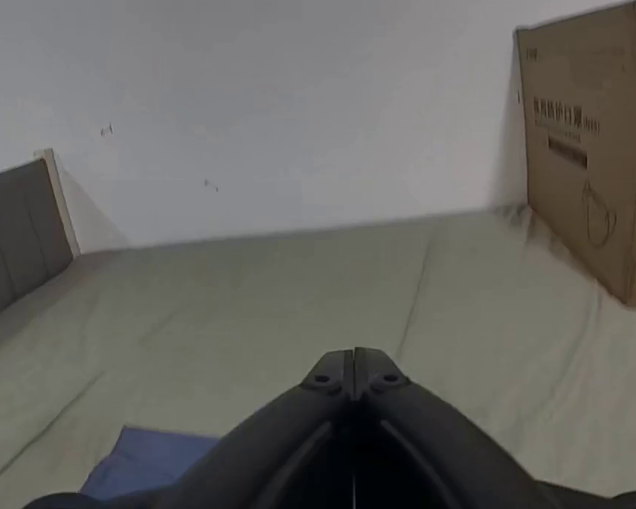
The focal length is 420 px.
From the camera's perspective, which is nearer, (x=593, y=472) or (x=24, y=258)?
(x=593, y=472)

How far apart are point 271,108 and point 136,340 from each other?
70.3cm

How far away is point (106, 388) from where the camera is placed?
0.646m

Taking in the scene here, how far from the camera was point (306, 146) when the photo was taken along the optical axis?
45.17 inches

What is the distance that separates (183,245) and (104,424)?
786 millimetres

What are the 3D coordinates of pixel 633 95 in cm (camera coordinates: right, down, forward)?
(47.2, -21.9, 48.0)

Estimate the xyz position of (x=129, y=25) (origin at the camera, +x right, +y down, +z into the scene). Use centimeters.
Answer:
(-58.4, -66.0, 106.4)

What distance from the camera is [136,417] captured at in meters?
0.577

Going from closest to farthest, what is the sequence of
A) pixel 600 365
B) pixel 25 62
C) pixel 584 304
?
pixel 600 365
pixel 584 304
pixel 25 62

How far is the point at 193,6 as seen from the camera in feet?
3.348

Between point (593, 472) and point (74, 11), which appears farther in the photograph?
point (74, 11)

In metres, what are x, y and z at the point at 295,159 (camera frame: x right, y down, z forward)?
(-0.065, -0.265, 1.168)

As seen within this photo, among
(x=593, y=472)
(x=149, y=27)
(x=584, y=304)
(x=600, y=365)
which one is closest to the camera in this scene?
(x=593, y=472)

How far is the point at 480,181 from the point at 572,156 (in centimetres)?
37.0

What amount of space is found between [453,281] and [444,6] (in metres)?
0.717

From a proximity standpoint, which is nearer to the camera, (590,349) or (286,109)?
(590,349)

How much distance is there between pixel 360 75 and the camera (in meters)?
1.049

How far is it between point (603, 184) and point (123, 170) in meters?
1.306

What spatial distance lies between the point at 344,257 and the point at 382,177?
28.8 centimetres

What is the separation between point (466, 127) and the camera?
1.068 m

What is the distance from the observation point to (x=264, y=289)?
0.917m

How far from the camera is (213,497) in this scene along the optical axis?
0.063m

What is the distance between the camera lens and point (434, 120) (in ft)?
3.515
